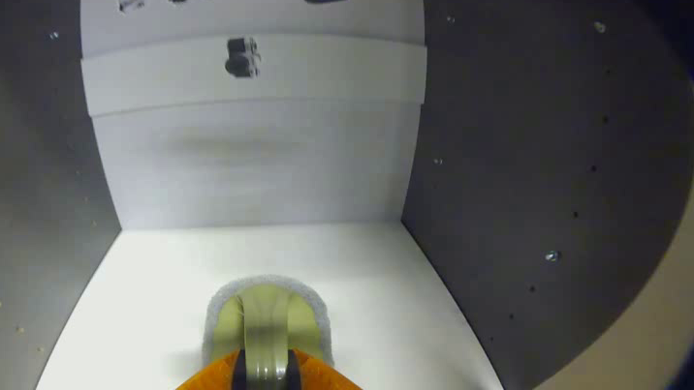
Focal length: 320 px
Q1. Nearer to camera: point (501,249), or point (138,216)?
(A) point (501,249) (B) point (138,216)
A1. (A) point (501,249)

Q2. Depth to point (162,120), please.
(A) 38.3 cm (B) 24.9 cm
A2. (B) 24.9 cm

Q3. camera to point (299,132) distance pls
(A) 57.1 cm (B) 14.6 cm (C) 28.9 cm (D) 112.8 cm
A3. (C) 28.9 cm

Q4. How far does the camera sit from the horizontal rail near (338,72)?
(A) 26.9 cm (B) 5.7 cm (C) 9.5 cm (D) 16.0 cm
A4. (A) 26.9 cm

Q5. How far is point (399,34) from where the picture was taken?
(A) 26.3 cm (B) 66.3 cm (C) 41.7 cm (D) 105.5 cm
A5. (A) 26.3 cm

